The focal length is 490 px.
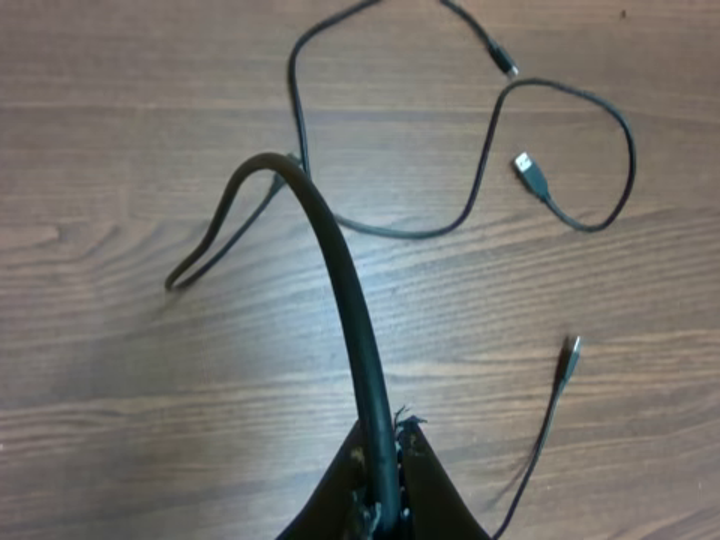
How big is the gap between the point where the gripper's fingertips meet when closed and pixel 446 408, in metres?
0.31

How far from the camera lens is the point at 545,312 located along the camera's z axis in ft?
1.37

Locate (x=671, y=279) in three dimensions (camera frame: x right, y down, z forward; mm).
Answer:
(301, 9, 449)

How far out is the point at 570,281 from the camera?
1.404 feet

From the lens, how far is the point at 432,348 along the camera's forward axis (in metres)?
0.40

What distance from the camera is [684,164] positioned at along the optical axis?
47.0 centimetres

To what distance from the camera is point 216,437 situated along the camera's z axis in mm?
357

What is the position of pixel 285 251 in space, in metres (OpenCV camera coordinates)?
(-0.057, -0.014, 0.384)

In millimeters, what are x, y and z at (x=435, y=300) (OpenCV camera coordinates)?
(63, 26, 401)

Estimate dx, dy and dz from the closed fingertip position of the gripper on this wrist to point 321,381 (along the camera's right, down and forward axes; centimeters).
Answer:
(-3.4, 5.2, 28.1)

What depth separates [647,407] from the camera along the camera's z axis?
1.399 ft

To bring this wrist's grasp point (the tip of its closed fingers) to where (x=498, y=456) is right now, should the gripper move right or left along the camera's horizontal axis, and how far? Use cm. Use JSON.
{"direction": "right", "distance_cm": 10.9}

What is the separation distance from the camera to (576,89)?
457 millimetres

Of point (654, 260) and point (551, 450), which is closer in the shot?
point (551, 450)

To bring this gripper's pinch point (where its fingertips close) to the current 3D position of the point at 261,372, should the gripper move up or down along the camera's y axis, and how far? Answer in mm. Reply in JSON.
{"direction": "down", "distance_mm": 43}

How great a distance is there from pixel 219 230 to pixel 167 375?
11.2 cm

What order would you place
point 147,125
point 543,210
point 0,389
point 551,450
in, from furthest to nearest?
point 543,210 → point 551,450 → point 147,125 → point 0,389

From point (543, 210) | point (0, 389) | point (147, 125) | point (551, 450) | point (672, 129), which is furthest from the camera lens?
point (672, 129)

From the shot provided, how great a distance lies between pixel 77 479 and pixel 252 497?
116 millimetres

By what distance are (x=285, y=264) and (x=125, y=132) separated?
6.03 inches

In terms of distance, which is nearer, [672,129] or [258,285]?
[258,285]

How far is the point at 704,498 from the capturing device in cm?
42.5

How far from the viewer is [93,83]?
374 mm

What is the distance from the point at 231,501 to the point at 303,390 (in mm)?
91

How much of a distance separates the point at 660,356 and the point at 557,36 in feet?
1.06

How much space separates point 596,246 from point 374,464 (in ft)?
1.40

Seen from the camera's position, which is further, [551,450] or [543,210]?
[543,210]
